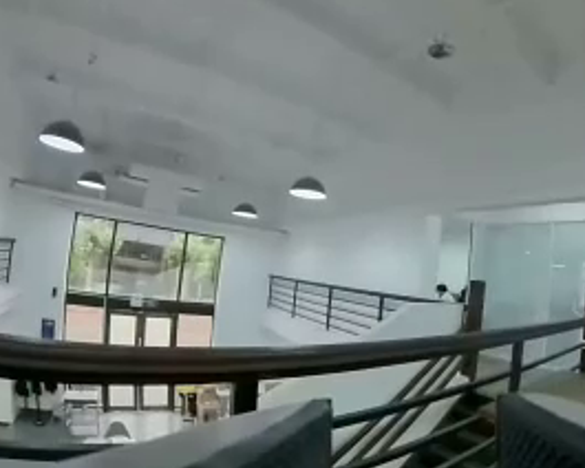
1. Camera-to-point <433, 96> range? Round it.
About 3.9 metres
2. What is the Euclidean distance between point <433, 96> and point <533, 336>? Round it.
About 3.5 metres
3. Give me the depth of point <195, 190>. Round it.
About 7.1 metres
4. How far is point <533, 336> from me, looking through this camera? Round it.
About 1.4 metres
